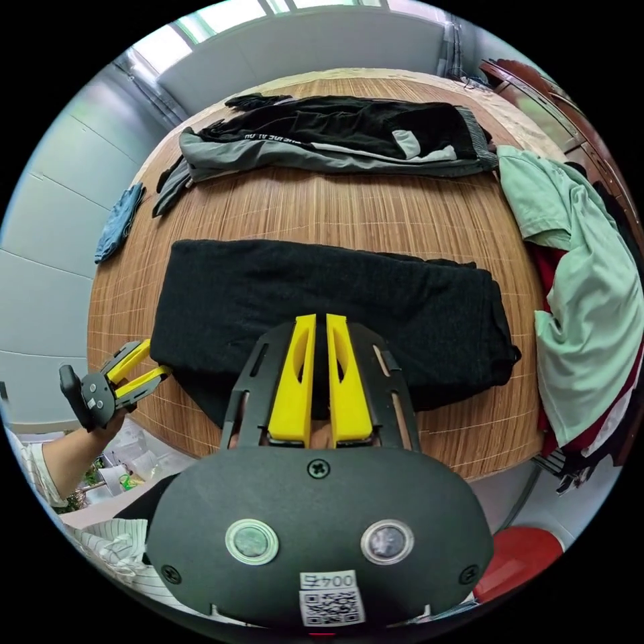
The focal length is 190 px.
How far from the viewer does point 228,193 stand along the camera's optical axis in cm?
35.6

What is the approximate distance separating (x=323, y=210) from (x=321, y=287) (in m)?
0.18

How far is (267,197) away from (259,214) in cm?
4.7

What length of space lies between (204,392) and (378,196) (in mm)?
472

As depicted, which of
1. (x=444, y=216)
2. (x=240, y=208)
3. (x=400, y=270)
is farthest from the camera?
(x=240, y=208)

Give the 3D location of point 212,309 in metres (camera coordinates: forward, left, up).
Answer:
(0.245, 0.162, 0.025)

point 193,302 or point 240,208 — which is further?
point 240,208

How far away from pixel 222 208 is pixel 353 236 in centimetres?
32.4

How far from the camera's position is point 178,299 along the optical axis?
25.5cm

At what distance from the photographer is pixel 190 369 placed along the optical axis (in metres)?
0.24

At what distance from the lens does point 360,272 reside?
219mm

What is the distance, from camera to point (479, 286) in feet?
0.60

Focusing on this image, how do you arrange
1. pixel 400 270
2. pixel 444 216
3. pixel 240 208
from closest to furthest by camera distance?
pixel 400 270
pixel 444 216
pixel 240 208

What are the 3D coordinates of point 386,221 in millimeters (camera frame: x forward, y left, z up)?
(291, -112, 188)

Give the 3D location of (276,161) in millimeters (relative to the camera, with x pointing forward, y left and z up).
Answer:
(322, 110, 382)

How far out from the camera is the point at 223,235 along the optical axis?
34.4 cm

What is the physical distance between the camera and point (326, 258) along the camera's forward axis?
0.23m

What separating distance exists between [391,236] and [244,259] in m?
0.24

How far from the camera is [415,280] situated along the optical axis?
0.684 feet

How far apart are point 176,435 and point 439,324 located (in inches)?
22.25

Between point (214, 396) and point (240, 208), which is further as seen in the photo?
point (240, 208)

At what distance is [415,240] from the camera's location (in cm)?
28.0
